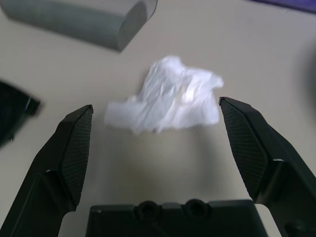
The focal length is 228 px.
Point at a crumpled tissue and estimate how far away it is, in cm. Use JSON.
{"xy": [165, 101], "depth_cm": 17.8}
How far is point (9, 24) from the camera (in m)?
0.263
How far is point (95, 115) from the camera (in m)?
0.187
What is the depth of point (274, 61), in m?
0.219
